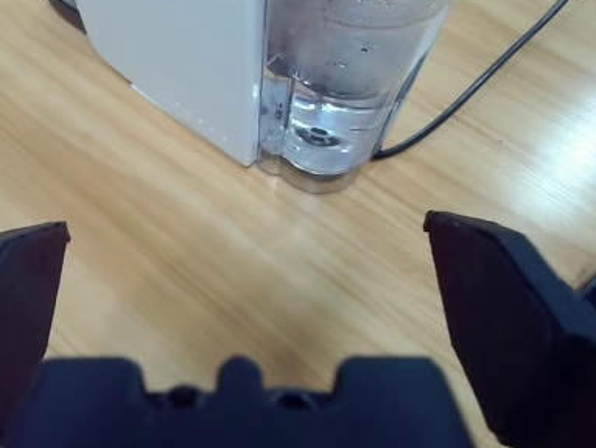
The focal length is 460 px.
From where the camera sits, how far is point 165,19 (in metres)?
0.276

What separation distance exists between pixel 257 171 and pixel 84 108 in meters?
0.149

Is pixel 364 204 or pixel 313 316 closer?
pixel 313 316

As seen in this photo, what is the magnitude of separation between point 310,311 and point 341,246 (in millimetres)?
52

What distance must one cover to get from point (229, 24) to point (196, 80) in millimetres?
66

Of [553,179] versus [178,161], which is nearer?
[178,161]

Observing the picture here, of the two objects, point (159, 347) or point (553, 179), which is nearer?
point (159, 347)

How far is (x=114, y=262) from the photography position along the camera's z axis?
0.974 feet

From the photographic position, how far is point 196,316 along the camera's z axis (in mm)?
287

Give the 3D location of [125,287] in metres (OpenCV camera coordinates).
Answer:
(-0.113, 0.041, 0.290)

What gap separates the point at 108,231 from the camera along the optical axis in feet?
1.007

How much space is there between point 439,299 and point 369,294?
45 mm

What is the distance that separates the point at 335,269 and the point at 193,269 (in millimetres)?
95

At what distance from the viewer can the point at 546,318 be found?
80 millimetres

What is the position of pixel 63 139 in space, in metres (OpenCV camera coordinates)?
(-0.179, -0.066, 0.338)

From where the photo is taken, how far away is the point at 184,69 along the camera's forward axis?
300mm

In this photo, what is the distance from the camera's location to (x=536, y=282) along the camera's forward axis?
86mm

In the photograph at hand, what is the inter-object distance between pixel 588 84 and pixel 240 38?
320mm

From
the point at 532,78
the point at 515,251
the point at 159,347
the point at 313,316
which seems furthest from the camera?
the point at 532,78

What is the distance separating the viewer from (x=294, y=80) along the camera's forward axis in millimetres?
255

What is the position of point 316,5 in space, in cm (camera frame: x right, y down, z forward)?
(0.8, -9.5, 21.0)

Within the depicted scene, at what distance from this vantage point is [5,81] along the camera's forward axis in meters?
0.358

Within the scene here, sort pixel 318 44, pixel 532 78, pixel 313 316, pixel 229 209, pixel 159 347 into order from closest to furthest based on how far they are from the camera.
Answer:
pixel 318 44 → pixel 159 347 → pixel 313 316 → pixel 229 209 → pixel 532 78
